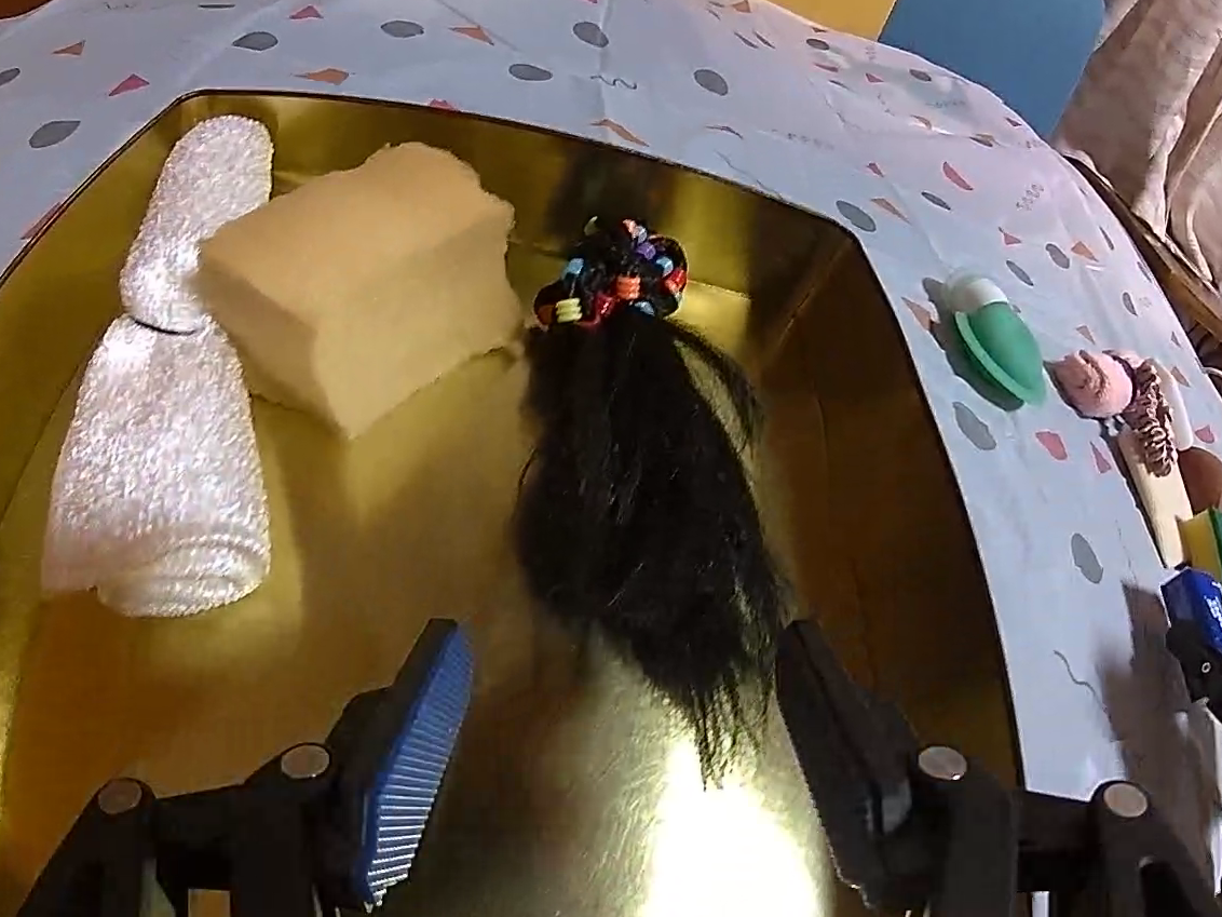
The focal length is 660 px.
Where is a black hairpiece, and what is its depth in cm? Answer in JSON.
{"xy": [638, 527], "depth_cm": 15.5}
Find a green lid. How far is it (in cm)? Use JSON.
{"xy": [999, 341], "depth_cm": 31.5}
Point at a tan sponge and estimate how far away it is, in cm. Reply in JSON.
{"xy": [363, 283], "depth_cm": 14.4}
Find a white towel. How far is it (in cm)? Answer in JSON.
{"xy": [159, 508], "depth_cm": 11.8}
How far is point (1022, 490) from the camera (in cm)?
28.7
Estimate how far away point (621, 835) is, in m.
0.14
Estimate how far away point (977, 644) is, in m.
0.15
